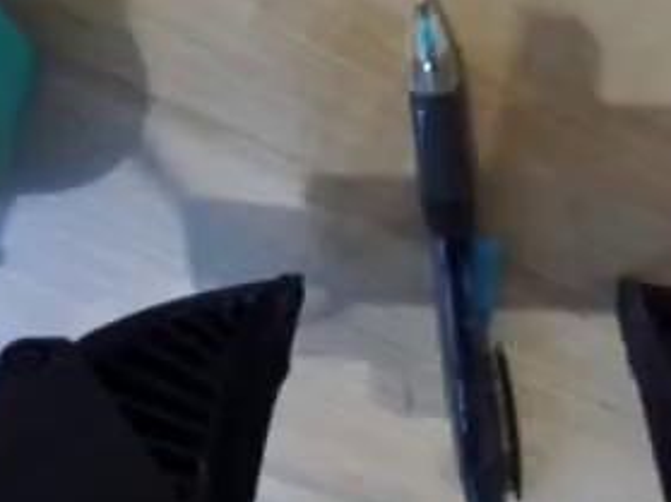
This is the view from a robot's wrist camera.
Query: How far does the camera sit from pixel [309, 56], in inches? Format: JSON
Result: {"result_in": 7.5}
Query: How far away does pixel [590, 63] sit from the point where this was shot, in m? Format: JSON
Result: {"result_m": 0.178}
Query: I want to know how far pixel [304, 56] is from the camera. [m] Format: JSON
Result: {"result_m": 0.190}
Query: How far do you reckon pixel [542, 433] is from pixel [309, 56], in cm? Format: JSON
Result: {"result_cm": 11.7}
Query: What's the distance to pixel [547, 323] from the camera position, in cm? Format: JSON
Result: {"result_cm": 21.4}
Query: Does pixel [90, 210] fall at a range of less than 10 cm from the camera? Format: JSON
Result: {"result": false}
